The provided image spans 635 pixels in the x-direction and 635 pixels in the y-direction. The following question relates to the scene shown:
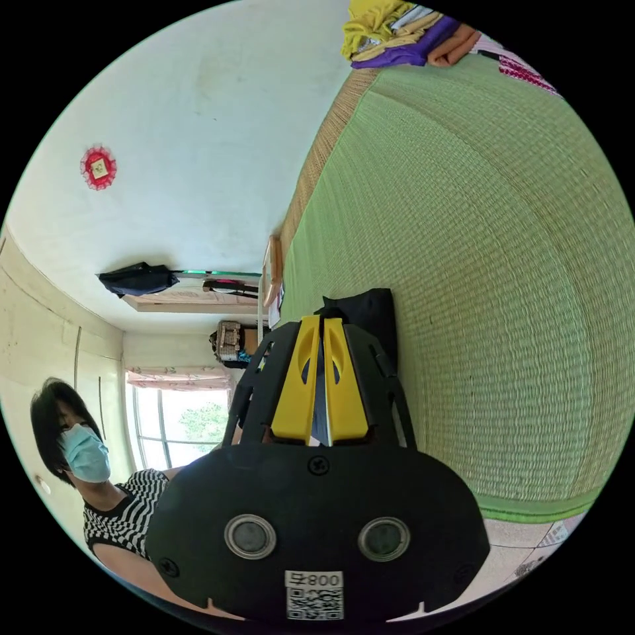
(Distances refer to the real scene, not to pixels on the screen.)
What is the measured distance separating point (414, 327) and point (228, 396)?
11.738 feet

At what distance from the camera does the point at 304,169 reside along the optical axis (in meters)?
0.68

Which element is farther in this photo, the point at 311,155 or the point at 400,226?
the point at 311,155

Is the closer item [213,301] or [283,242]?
[283,242]

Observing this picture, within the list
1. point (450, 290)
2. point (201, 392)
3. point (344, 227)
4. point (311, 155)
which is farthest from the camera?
point (201, 392)

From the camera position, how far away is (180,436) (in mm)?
2669

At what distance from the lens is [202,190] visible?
711 millimetres

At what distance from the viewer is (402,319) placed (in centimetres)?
24.1

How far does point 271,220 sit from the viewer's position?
102.7 cm

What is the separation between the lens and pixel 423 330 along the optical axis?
0.679ft

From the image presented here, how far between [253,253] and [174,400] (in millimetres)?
3548

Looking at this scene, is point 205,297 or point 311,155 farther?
point 205,297

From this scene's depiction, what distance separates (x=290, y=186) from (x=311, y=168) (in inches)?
9.58

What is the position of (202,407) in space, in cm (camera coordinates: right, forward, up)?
(-231.6, 298.3, -170.1)

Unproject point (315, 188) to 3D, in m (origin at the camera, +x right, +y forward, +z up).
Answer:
(-0.019, 0.577, 0.486)

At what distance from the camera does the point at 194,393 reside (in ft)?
9.85

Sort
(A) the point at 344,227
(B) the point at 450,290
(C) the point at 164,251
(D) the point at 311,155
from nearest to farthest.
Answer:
(B) the point at 450,290, (A) the point at 344,227, (D) the point at 311,155, (C) the point at 164,251

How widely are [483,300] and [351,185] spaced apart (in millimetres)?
386

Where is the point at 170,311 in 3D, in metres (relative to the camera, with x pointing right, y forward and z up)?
(-2.074, 2.079, 0.129)

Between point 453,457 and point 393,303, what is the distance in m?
0.21

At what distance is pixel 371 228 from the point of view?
0.31 meters

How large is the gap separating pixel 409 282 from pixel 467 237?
9.8cm

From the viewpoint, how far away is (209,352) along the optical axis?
10.036 ft
